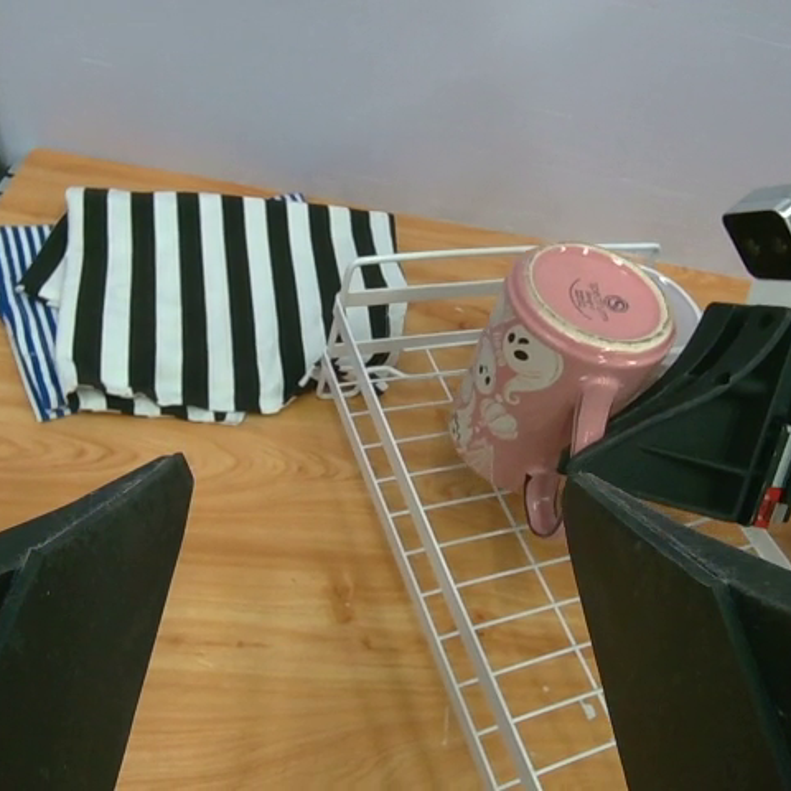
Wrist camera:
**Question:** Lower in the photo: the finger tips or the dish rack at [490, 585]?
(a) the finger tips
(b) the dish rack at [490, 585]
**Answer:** b

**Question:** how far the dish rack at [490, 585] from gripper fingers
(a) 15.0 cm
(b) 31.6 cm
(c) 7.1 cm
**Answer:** b

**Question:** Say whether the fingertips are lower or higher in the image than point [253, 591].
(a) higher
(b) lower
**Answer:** a

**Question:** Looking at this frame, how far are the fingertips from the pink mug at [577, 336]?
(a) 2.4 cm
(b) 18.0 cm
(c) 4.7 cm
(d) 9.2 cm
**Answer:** b

